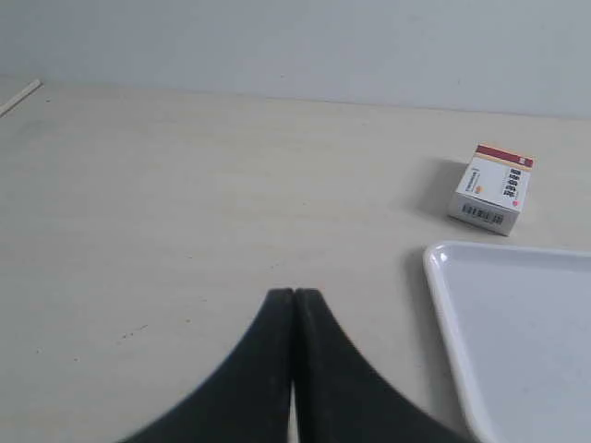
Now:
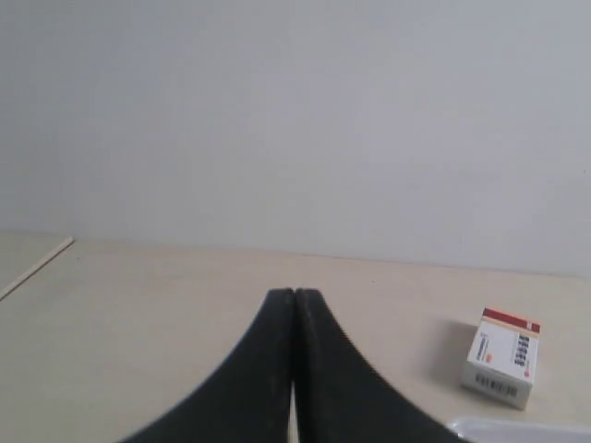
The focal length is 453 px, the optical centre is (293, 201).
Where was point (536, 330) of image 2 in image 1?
[529, 165]
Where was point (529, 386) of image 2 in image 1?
[516, 213]
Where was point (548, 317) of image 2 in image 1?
[541, 154]
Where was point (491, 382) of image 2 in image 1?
[478, 211]
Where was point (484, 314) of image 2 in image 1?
[477, 151]
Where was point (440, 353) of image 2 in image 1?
[429, 189]
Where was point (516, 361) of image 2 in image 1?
[506, 192]
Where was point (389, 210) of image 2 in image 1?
[384, 46]
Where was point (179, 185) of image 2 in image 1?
[149, 16]
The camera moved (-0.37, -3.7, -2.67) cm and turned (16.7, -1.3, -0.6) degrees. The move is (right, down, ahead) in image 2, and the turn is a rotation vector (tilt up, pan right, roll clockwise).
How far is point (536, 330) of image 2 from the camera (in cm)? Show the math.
Match in image 1: (529, 165)
Lens distortion: small
Without the rotation = (529, 165) rotated by (-16.7, 1.3, 0.6) degrees = (547, 302)
Shift in y = 302 - 330 = -28 px
Pixels from centre = 302 - 201 = 101 px
Depth = (focal length * move down - pixels from centre * move ahead) / shift = (453 * (-3.7) - 101 * (-2.67)) / (-28) = (-1676.1 - (-269.67)) / (-28) = -1406.43 / (-28) = 50.2 cm
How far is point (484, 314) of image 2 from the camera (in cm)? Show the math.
Match in image 1: (477, 151)
Lens distortion: small
Without the rotation = (477, 151) rotated by (-16.7, 1.3, 0.6) degrees = (491, 286)
Shift in y = 286 - 314 = -28 px
Pixels from centre = 286 - 201 = 85 px
Depth = (focal length * move down - pixels from centre * move ahead) / shift = (453 * (-3.7) - 85 * (-2.67)) / (-28) = (-1676.1 - (-226.95)) / (-28) = -1449.15 / (-28) = 51.8 cm
